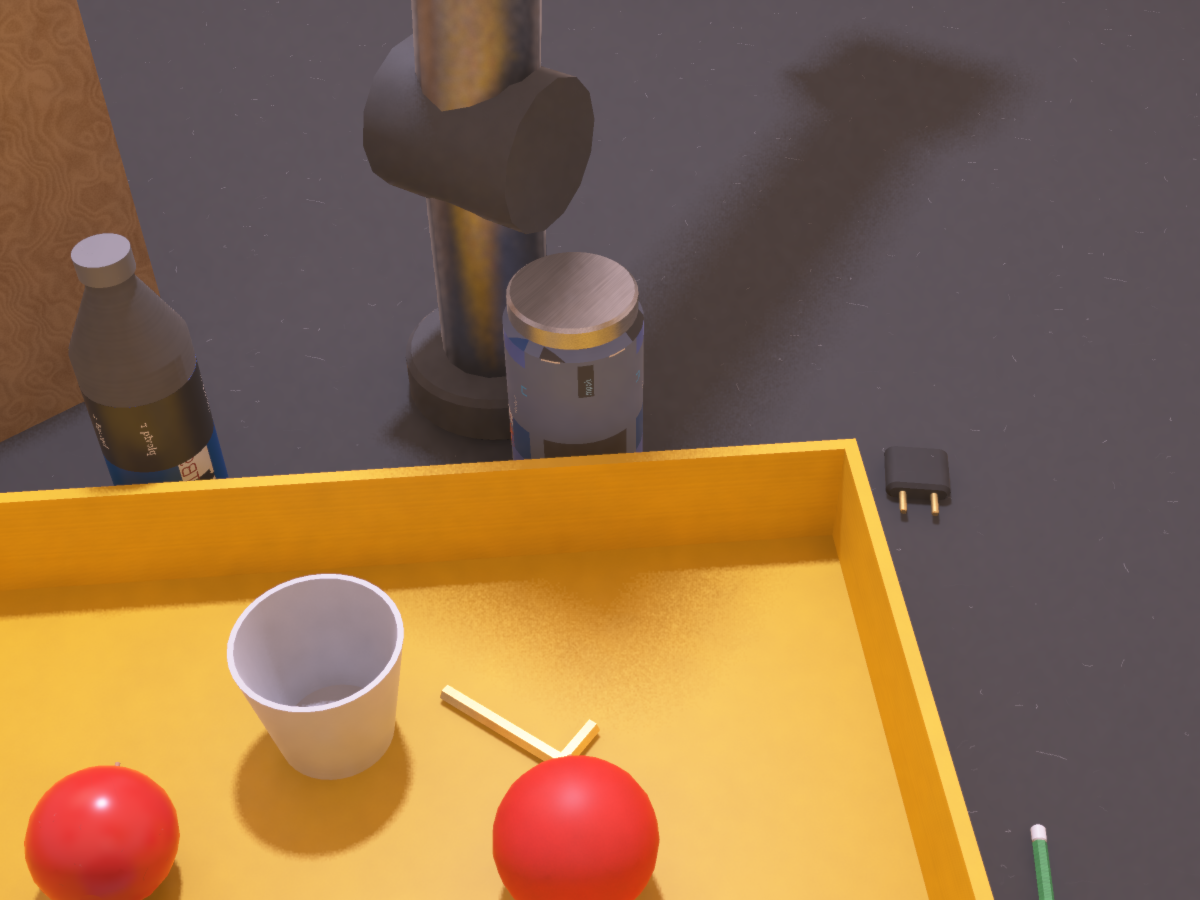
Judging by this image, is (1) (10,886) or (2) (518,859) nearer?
(2) (518,859)

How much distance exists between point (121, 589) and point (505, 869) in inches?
12.63

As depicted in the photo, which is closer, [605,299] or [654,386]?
[605,299]

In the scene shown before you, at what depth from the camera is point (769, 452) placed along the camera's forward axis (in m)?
0.815

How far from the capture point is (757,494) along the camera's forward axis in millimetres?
837

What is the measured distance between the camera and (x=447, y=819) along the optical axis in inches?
28.72

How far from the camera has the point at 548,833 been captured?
0.641 metres

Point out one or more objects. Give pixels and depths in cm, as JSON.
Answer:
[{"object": "jar", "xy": [574, 358], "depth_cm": 79.4}, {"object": "charger", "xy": [917, 475], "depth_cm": 88.7}]

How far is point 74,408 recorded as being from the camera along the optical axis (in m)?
0.962

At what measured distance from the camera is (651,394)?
0.965 meters

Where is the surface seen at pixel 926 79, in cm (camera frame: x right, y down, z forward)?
(28.4, -32.3, 125.7)

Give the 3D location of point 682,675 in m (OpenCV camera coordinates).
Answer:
(0.045, 0.124, 0.793)

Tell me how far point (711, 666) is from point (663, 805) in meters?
0.093

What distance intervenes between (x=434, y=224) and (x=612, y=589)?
0.242 meters

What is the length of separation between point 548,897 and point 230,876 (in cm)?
17.0

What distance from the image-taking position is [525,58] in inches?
31.07

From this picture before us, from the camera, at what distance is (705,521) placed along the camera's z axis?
849 mm

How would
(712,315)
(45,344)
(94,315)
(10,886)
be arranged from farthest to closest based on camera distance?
1. (712,315)
2. (45,344)
3. (94,315)
4. (10,886)
